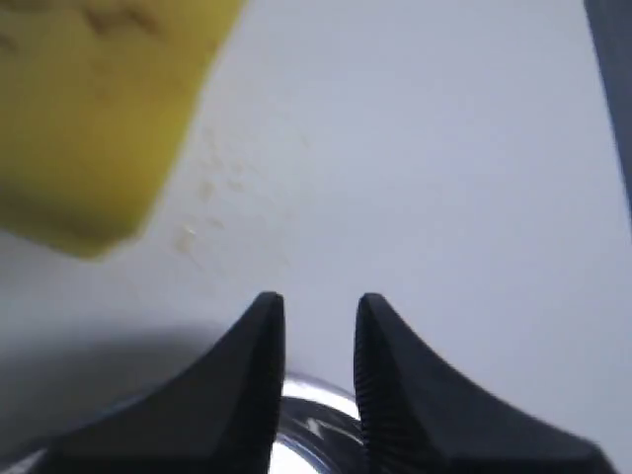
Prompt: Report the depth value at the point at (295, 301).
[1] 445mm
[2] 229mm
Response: [2]

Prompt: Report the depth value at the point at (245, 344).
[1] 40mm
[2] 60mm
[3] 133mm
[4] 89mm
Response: [4]

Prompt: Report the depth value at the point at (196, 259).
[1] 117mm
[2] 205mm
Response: [2]

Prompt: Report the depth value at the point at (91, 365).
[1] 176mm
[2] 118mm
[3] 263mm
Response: [1]

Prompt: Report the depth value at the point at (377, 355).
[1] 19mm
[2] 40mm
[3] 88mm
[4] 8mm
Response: [3]

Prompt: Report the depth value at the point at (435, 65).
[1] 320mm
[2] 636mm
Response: [1]

